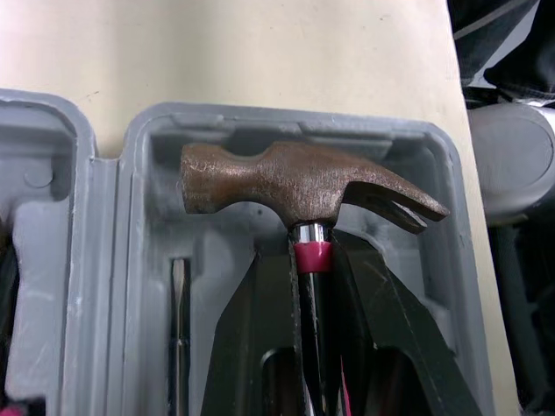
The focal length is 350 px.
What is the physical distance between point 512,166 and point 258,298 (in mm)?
252

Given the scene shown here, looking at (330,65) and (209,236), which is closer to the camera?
(209,236)

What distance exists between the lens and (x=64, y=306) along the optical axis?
0.319 feet

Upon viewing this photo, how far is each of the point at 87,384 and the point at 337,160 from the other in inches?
3.62

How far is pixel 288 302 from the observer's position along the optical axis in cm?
6.7

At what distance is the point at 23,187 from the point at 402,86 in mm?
157

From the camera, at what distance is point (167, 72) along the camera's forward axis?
0.138 metres

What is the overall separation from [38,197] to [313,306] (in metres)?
0.088

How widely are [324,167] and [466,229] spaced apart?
0.068 m

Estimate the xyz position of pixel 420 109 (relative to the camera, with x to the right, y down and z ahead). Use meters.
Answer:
(0.068, -0.047, 0.163)

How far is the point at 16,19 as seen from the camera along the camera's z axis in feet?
0.424

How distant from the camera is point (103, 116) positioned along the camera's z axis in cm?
12.7

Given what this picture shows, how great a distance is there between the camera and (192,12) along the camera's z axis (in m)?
0.146

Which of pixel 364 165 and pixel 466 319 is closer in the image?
pixel 364 165

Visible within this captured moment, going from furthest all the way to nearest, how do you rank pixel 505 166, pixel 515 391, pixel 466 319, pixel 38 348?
pixel 505 166
pixel 515 391
pixel 466 319
pixel 38 348

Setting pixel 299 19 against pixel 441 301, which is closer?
pixel 441 301

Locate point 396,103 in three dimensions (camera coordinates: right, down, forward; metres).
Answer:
(0.056, -0.049, 0.160)

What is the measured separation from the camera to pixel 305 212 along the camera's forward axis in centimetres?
9.0

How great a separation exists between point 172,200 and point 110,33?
3.05 inches

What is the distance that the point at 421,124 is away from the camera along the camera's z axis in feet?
0.427

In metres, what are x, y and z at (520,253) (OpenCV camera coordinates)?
(0.192, 0.036, 0.269)

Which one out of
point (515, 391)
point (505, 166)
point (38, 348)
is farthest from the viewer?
point (505, 166)

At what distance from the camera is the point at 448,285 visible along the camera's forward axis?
125mm
